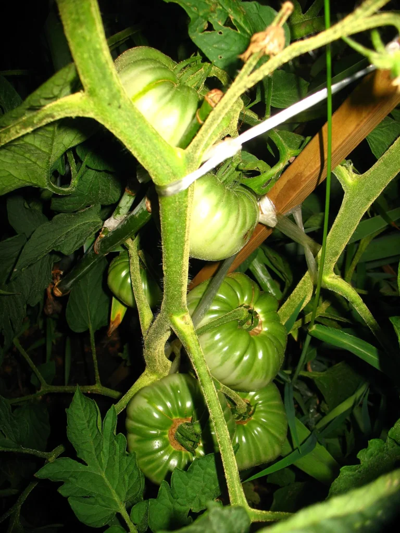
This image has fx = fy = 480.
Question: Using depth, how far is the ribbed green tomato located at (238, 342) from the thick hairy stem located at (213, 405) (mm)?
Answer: 100

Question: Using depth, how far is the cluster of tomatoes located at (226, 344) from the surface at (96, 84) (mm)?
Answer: 224

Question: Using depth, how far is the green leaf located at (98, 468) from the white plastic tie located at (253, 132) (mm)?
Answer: 229

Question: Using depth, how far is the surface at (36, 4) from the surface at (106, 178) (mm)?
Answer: 152

